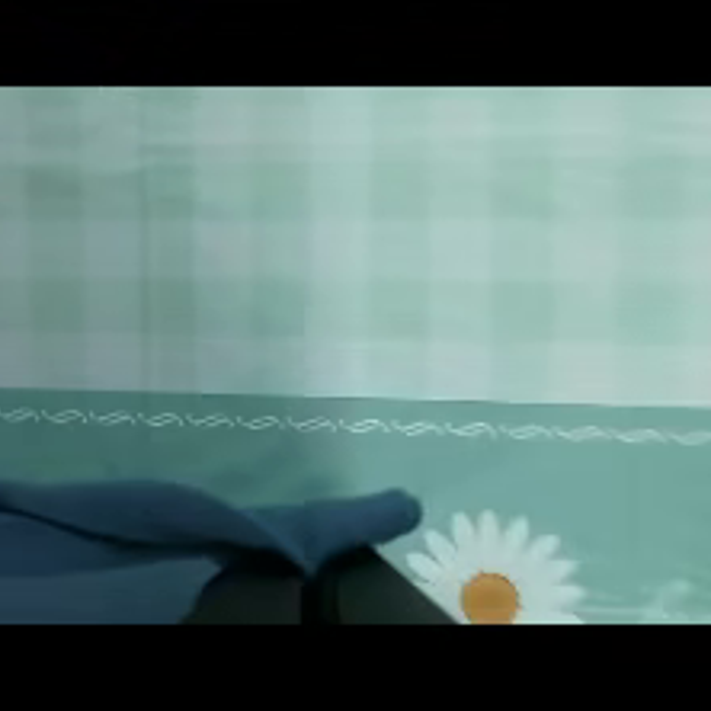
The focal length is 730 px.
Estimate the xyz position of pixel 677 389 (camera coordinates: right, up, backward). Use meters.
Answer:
(0.207, -0.022, -0.490)

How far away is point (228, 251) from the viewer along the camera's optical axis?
50.3cm

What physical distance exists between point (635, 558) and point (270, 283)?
0.991 feet

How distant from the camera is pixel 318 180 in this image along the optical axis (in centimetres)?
50.3

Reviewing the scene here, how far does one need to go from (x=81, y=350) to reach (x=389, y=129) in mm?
259

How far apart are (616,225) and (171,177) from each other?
0.975ft

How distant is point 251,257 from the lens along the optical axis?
50.3 centimetres

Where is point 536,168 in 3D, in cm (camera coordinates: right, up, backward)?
(11.7, 12.1, -49.4)

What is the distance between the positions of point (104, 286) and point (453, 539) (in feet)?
0.970

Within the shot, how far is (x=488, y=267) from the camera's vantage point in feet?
1.629

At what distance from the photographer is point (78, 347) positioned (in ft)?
1.659

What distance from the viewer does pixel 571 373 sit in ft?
1.613

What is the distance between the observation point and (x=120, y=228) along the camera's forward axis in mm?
506

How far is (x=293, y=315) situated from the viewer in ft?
1.642

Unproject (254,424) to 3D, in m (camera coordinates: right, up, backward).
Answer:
(-0.069, -0.047, -0.500)

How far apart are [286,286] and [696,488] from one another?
0.979 feet

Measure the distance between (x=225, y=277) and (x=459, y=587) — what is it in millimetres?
263

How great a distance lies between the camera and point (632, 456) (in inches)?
19.21
